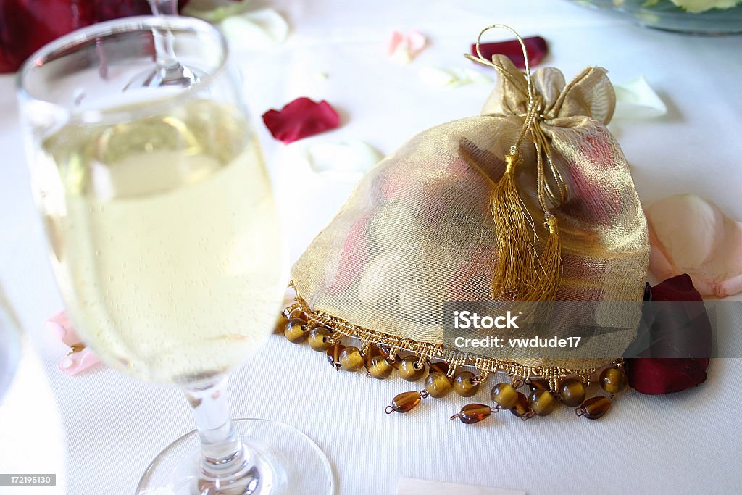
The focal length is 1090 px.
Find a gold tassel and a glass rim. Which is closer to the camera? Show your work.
Gold tassel: pixel (513, 236), depth ≈ 39.5 cm
Glass rim: pixel (109, 32), depth ≈ 31.3 cm
Compare the depths: 31.3 < 39.5
Closer to the camera: glass rim
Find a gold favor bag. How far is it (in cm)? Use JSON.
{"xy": [480, 225], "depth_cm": 40.5}
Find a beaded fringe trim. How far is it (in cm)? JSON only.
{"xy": [438, 350], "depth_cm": 39.4}
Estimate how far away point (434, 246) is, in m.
0.40
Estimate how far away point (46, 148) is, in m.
0.28
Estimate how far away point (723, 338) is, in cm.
40.3
